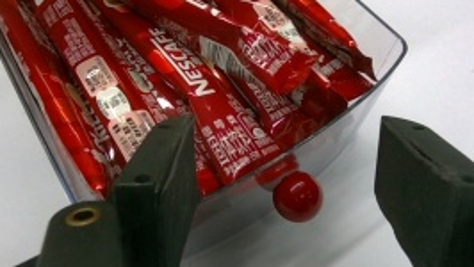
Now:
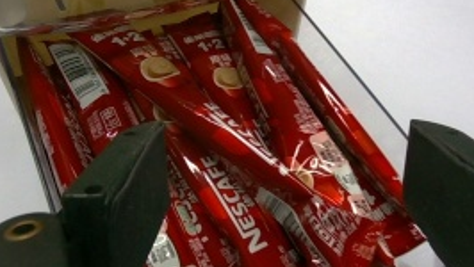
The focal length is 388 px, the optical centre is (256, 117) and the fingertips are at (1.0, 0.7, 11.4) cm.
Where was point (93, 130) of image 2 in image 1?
[48, 20]
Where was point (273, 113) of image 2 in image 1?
out of view
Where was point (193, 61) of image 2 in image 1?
out of view
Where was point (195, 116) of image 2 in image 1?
out of view
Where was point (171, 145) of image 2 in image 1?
[120, 22]
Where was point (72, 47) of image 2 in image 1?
out of view
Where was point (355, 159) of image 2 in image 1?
[298, 19]
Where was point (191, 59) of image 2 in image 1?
out of view
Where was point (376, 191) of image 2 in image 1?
[325, 48]
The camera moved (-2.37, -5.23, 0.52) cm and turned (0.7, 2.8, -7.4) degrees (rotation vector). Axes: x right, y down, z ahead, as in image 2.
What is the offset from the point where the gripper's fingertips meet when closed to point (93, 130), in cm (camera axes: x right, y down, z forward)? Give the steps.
Match in image 1: (48, 20)
Lens distortion: small
With the camera's turn undone = (48, 20) rotated by (-0.7, -2.8, 7.4) degrees = (38, -5)
Disparity in y = -5 - 130 = -135 px
Pixels from centre = -5 - 117 = -122 px
Depth = (focal length * move down - pixels from centre * move ahead) / disparity = (388 * (-5.23) - (-122) * 0.52) / (-135) = (-2029.24 - (-63.44)) / (-135) = -1965.8 / (-135) = 14.6 cm
Right of the camera = (x - centre x) * depth / focal length = (93 - 256) * 14.6 / 388 = -6.1 cm
Down from the camera = (y - centre y) * depth / focal length = (130 - 117) * 14.6 / 388 = 0.5 cm
From the fingertips = (right, down, depth) - fingertips = (-6.1, 0.5, 14.6) - (1.0, 0.7, 11.4) = (-7.1, -0.2, 3.2) cm
If I closed now, would that point be between the fingertips? no
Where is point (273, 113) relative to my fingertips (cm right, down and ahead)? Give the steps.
Match in image 1: out of view, so can't triangulate
Depth: about 15.7 cm
Right of the camera = (x - centre x) * depth / focal length = (273 - 256) * 15.7 / 388 = 0.7 cm
Down from the camera = (y - centre y) * depth / focal length = (113 - 117) * 15.7 / 388 = -0.2 cm
From the fingertips = (right, down, depth) - fingertips = (0.7, -0.2, 15.7) - (1.0, 0.7, 11.4) = (-0.3, -0.9, 4.3) cm
If I closed now, would that point be between the fingertips? no
